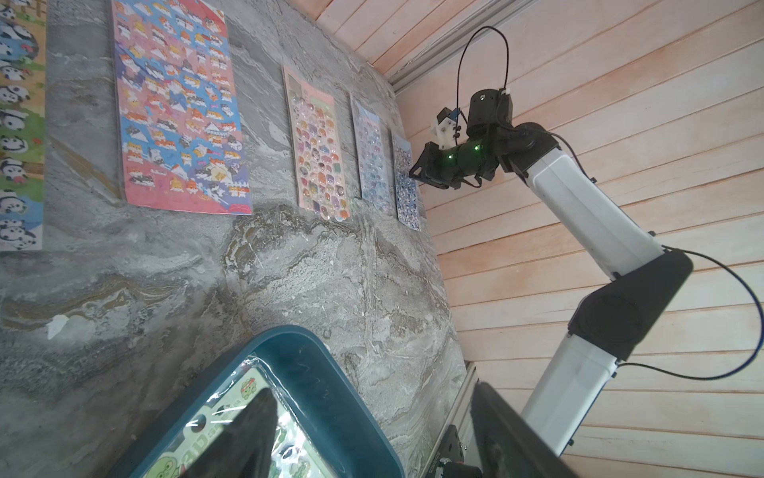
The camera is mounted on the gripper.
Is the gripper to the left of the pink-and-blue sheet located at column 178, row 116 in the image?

no

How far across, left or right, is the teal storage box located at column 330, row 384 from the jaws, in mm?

40 mm to the left

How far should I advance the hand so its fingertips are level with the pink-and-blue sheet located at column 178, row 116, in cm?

19.5 cm

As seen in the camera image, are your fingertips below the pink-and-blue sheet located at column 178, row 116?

yes

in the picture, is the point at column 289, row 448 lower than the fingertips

yes

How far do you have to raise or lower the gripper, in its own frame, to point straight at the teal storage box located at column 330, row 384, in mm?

123 mm down

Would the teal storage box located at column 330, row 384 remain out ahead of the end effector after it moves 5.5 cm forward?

yes

